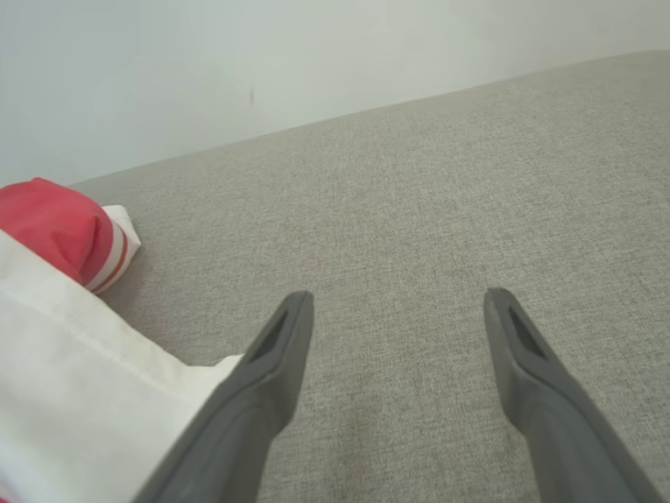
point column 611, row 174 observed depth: 20.7 cm
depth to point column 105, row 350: 16.7 cm
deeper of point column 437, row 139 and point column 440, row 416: Point column 437, row 139
